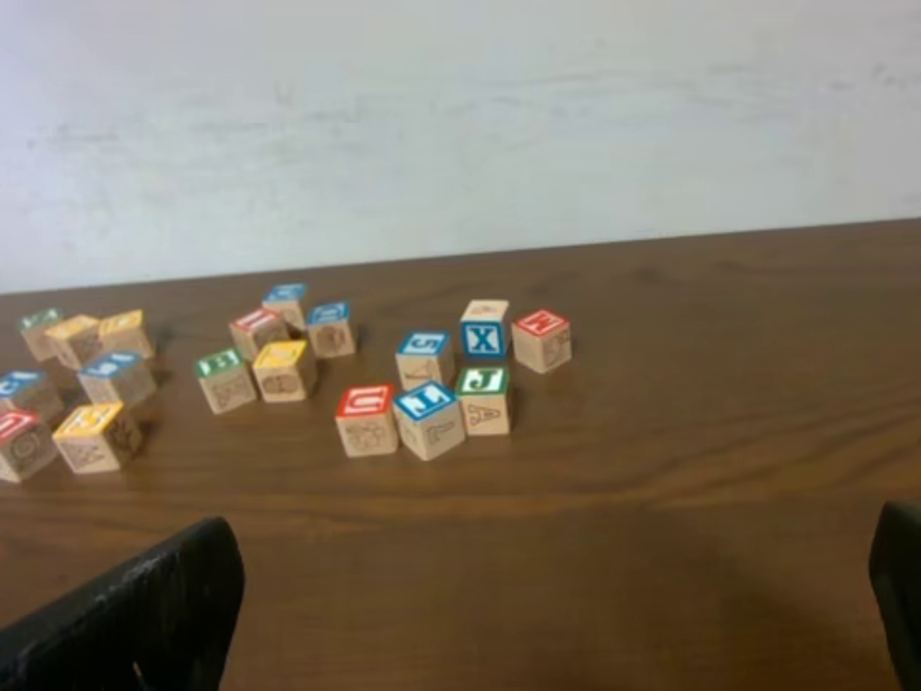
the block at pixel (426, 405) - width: 0.041 meters
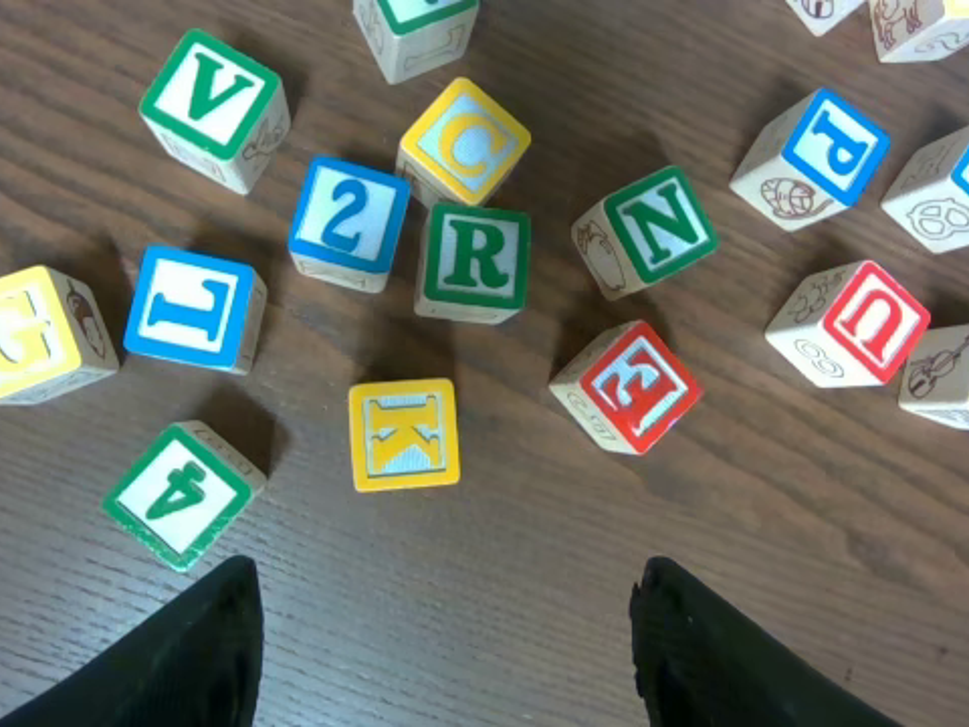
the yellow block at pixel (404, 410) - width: 0.030 meters
